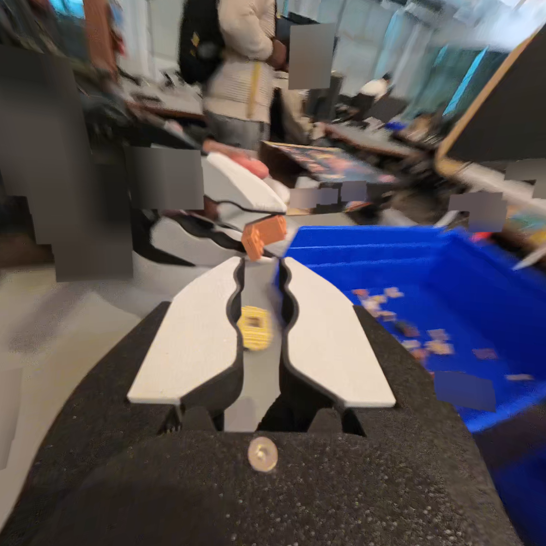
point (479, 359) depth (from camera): 1.1 ft.
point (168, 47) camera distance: 15.7 ft.
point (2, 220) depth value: 0.4 ft.
